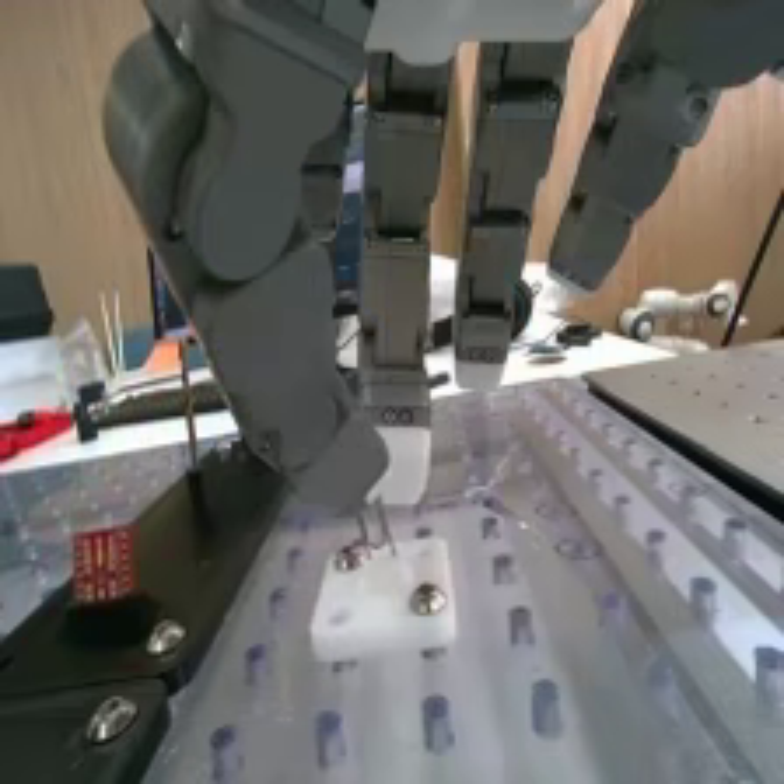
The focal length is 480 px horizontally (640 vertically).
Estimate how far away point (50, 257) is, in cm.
267.5
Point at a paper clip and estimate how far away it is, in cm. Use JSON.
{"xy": [365, 526], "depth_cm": 19.2}
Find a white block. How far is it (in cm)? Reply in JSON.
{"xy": [386, 617], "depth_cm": 13.0}
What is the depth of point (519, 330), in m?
0.93
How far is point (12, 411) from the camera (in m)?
1.10
